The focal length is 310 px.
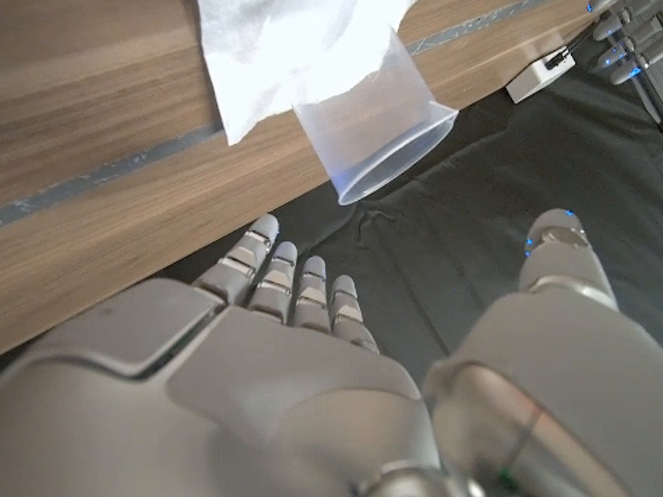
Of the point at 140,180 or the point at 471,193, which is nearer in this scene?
the point at 140,180

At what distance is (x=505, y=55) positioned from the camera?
1.610 ft

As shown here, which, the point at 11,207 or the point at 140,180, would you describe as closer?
the point at 11,207

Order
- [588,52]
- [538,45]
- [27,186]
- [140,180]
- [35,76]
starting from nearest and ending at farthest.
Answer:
1. [35,76]
2. [27,186]
3. [140,180]
4. [538,45]
5. [588,52]

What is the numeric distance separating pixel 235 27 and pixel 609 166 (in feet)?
2.909

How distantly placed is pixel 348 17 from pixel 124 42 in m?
0.124

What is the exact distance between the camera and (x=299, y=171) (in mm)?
404

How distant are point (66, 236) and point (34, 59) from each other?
150mm

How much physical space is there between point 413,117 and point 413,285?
0.407 m

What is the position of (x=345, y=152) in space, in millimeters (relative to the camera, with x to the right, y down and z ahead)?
(8, -48, 170)

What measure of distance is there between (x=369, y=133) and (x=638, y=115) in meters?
1.006

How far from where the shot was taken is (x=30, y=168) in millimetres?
167

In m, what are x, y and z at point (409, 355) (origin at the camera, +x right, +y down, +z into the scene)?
(0.130, 0.163, 0.501)

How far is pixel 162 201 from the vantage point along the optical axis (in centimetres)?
27.3

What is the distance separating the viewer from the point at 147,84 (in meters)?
0.162

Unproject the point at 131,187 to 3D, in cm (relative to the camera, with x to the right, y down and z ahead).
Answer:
(-14.3, -4.0, 23.0)

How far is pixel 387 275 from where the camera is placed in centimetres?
52.0

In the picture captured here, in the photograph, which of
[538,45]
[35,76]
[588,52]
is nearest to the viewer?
[35,76]

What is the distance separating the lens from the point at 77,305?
1.200 feet

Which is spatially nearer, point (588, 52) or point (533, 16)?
point (533, 16)

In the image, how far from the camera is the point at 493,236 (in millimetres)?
589

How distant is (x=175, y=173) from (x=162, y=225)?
8.9 cm

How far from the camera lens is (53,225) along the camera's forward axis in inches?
8.55
